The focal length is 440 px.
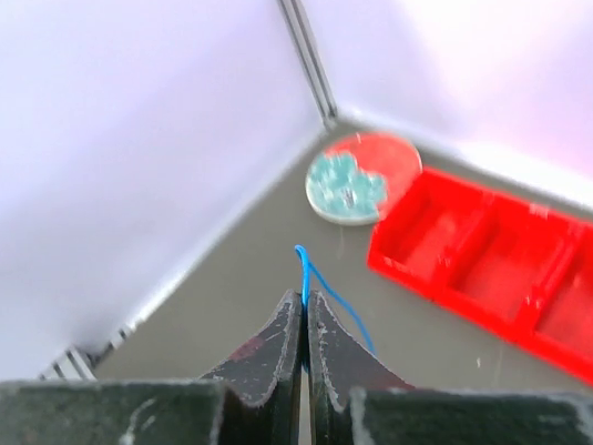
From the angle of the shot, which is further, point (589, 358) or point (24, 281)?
point (24, 281)

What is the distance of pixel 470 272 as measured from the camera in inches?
25.19

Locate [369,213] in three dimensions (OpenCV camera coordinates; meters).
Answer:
(0.128, -0.015, 0.758)

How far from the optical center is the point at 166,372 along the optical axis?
0.725 meters

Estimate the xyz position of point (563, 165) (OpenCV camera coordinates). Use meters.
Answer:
(0.423, -0.090, 0.667)

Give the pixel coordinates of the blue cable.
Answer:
[306,266]

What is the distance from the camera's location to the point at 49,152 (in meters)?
0.661

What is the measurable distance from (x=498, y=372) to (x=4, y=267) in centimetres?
74.0

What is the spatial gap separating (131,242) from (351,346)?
79.4 cm

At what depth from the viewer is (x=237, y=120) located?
0.873 m

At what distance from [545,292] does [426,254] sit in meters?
0.205

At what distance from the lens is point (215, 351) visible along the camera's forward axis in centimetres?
71.8

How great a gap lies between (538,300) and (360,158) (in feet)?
1.448

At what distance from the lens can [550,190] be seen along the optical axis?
69.6cm

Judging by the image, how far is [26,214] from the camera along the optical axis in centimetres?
67.5

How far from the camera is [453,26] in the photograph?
0.633m

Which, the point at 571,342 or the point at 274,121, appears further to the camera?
the point at 274,121

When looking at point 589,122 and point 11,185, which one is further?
point 11,185
